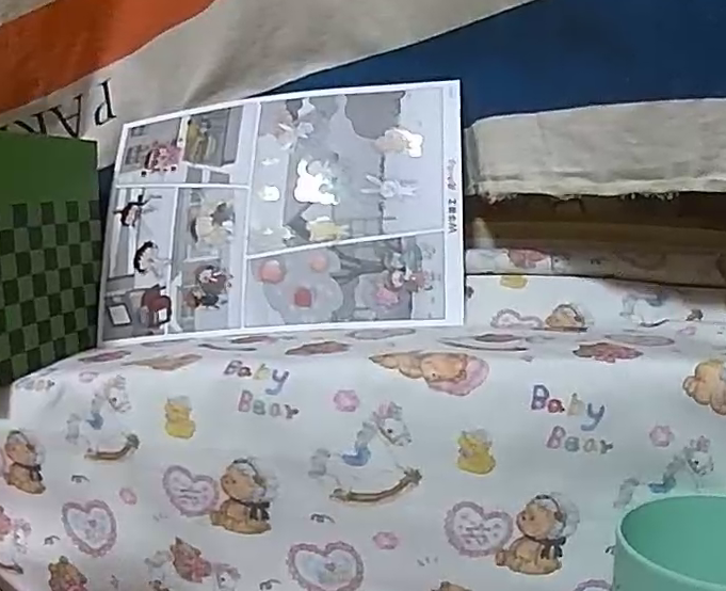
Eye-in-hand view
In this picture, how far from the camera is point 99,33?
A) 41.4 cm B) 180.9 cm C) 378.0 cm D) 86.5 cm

A) 41.4 cm

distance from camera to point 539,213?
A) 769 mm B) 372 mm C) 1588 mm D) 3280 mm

B) 372 mm

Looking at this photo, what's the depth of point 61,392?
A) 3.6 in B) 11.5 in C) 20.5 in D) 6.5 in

B) 11.5 in

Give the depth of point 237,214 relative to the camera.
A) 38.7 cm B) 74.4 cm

A) 38.7 cm

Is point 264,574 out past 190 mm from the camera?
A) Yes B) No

A) Yes

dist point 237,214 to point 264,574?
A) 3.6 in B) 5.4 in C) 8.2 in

C) 8.2 in

